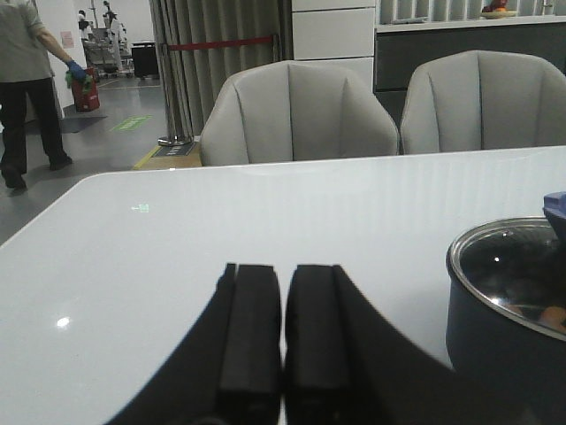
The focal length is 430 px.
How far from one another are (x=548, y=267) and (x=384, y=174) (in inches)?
16.47

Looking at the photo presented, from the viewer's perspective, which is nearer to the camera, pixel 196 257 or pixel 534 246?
pixel 534 246

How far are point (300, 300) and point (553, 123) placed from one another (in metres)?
1.198

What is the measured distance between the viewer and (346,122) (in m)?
1.101

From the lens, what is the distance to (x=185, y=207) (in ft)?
2.242

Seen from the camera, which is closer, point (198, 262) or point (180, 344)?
point (180, 344)

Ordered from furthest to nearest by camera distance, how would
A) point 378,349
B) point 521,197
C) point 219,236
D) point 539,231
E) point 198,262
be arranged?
point 521,197 > point 219,236 > point 198,262 > point 539,231 > point 378,349

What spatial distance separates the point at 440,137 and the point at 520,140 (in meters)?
0.202

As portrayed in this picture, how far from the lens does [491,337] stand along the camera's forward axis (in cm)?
28.6

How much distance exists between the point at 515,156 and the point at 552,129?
1.115 feet

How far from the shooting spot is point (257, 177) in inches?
31.48

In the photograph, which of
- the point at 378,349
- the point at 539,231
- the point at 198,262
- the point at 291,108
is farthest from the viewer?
the point at 291,108

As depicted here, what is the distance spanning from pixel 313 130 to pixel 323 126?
0.028m

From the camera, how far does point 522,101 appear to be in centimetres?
111.2

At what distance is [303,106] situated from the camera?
3.733ft

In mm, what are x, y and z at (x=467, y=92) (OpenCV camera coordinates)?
(479, -262, 1140)

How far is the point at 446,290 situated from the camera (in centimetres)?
43.8

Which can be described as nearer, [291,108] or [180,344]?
[180,344]

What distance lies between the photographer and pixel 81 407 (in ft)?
1.084

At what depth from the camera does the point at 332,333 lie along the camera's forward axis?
8.6 cm

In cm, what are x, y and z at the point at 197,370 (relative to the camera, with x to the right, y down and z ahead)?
(-1.4, 2.9, 7.1)

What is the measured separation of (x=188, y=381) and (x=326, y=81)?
1112 millimetres

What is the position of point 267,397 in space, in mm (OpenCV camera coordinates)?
(-3, 33, 71)
